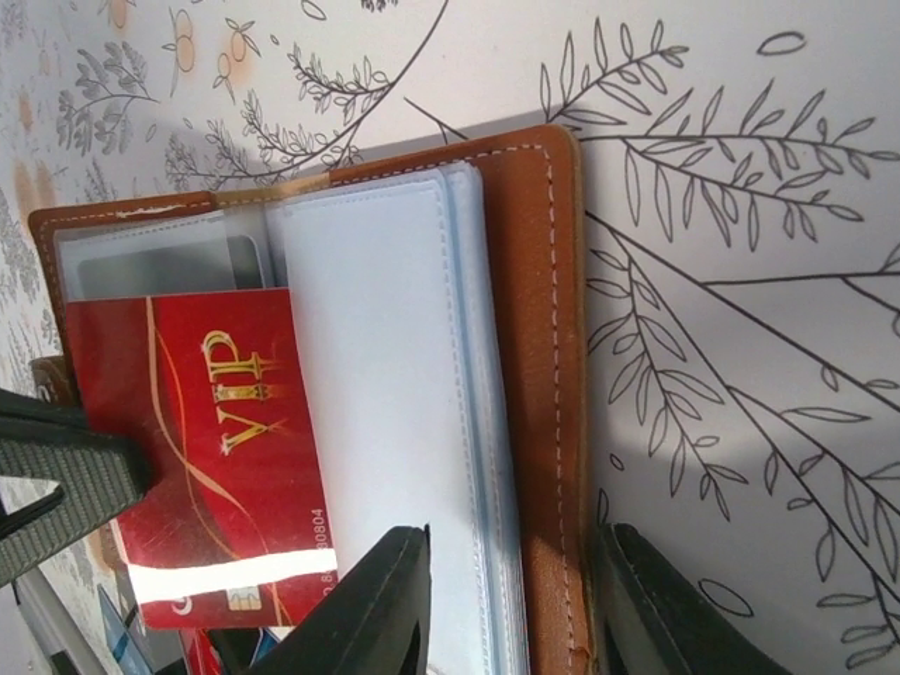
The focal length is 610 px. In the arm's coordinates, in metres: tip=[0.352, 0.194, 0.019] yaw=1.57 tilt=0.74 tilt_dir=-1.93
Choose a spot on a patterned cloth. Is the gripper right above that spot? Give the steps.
Patterned cloth: at (841, 148)
Where the gripper would land: (545, 541)
Offset right in the image ≈ 0.039 m
Offset up in the image ≈ 0.060 m
Image right, in the arm's axes = (cos(yaw), sin(yaw)) = (cos(1.57), sin(1.57)) = (0.001, 1.000)
Image up, in the arm's axes = (-sin(yaw), cos(yaw)) = (-1.000, 0.001)
Move = offset right × image right + offset up × image up = 0.039 × (0.001, 1.000) + 0.060 × (-1.000, 0.001) = (-0.060, 0.039) m
Goal = tip + move = (0.352, 0.194) + (-0.060, 0.039) = (0.292, 0.233) m
Distance to move = √((-0.060)² + 0.039²) = 0.072 m
Lined up (within 0.02 m)? 0.072 ≥ 0.02, so no
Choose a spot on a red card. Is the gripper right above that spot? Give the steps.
Red card: at (187, 373)
Where the gripper would land: (545, 541)
Offset right in the image ≈ -0.084 m
Offset up in the image ≈ 0.020 m
Image right, in the arm's axes = (cos(yaw), sin(yaw)) = (cos(1.57), sin(1.57)) = (0.001, 1.000)
Image up, in the arm's axes = (-sin(yaw), cos(yaw)) = (-1.000, 0.001)
Move = offset right × image right + offset up × image up = -0.084 × (0.001, 1.000) + 0.020 × (-1.000, 0.001) = (-0.020, -0.084) m
Goal = tip + move = (0.352, 0.194) + (-0.020, -0.084) = (0.332, 0.110) m
Distance to move = √((-0.020)² + (-0.084)²) = 0.086 m
Lined up (within 0.02 m)? 0.086 ≥ 0.02, so no
